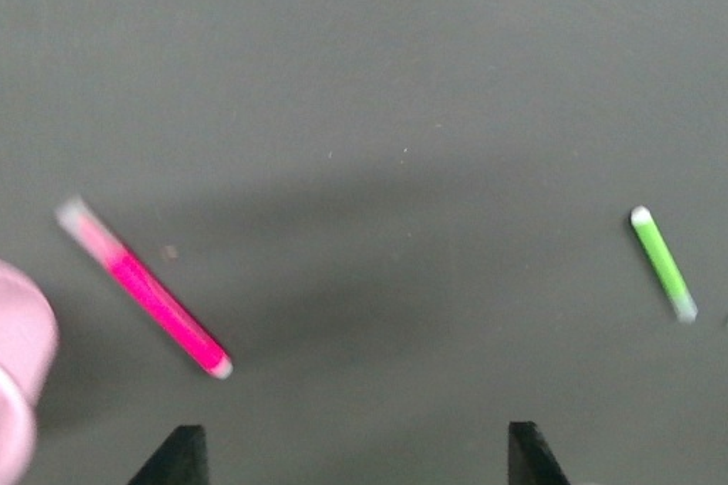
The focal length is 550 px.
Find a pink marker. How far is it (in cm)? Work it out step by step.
Position in the image: (78, 219)
Edge pixels: (64, 204), (226, 376)
Apparent size = sqrt((226 - 64)**2 + (376 - 204)**2) = 236 px
Physical size ~ 13.9 cm
Depth = focal length * physical size / apparent size = 550 * 13.9 / 236 = 32.4 cm
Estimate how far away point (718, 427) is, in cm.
58.3
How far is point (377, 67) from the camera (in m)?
0.336
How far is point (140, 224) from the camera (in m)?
0.311
